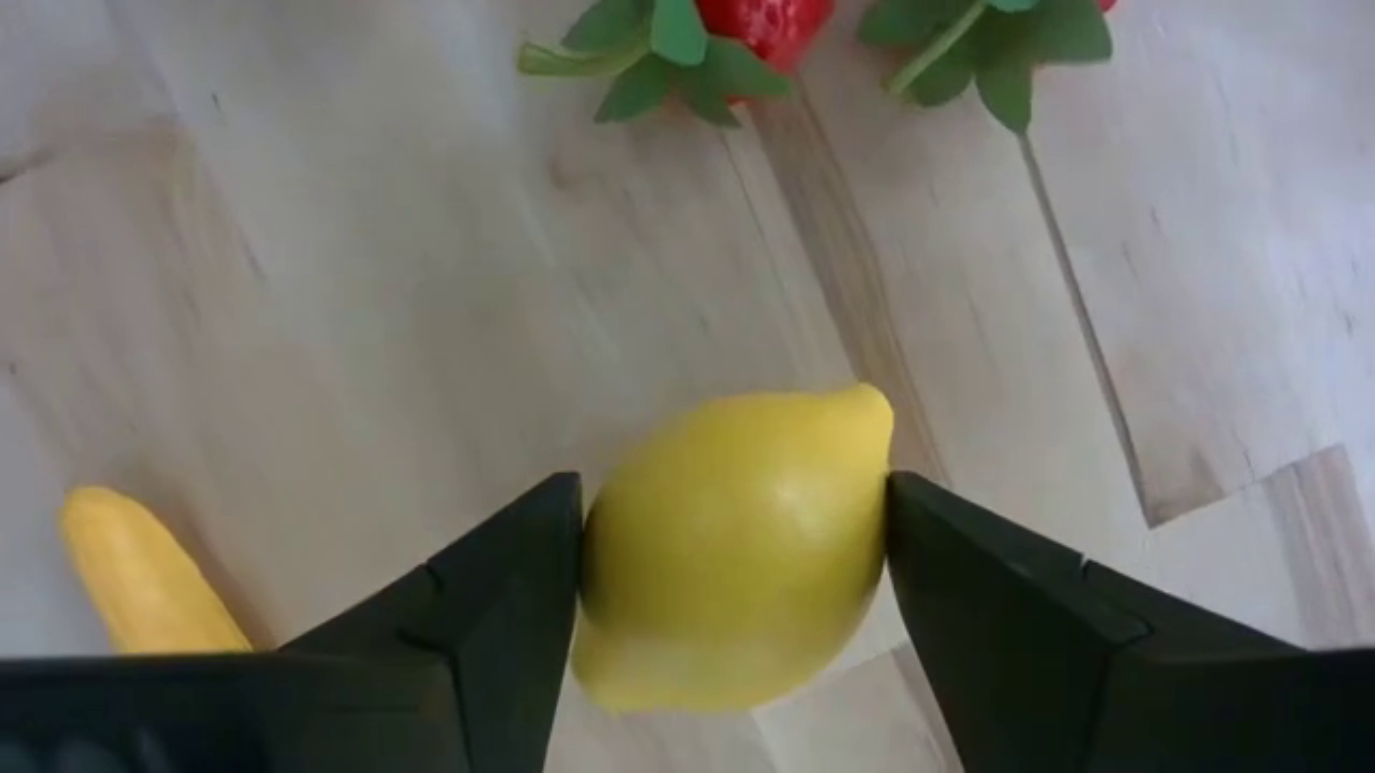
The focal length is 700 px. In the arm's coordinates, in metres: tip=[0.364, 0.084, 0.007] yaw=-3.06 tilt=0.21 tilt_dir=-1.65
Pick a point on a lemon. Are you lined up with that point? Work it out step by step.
Lemon: pixel (733, 546)
Spot straight below the gripper: (753, 504)
Error right in the image ~ -0.004 m
Error up in the image ~ -0.001 m
Image right, in the arm's axes = (cos(yaw), sin(yaw)) = (cos(-3.06), sin(-3.06)) = (-0.997, -0.082)
Image up, in the arm's axes = (-sin(yaw), cos(yaw)) = (0.082, -0.997)
Move = error right * image right + error up * image up = -0.004 * (-0.997, -0.082) + (-0.001) * (0.082, -0.997) = (0.004, 0.001) m
Goal = tip + move = (0.364, 0.084) + (0.004, 0.001) = (0.368, 0.085) m
Length of the move = sqrt(0.004**2 + 0.001**2) = 0.004 m
Lined up (within 0.02 m)? 0.004 < 0.02, so yes
